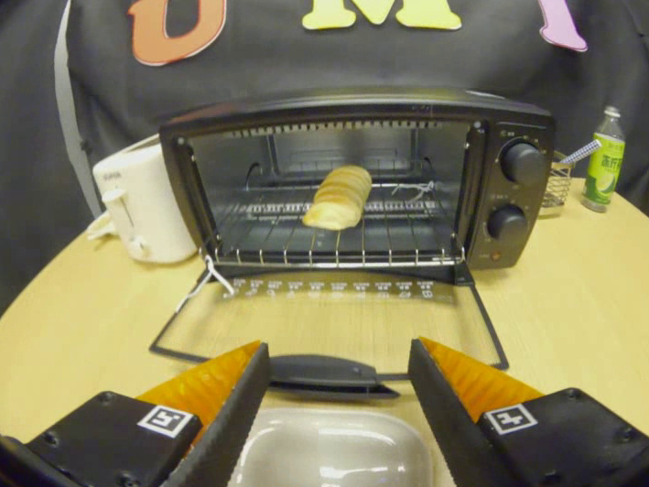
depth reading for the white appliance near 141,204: 287 mm
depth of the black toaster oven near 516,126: 170 mm
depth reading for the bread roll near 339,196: 251 mm
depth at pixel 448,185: 264 mm
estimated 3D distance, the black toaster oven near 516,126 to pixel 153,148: 350 mm
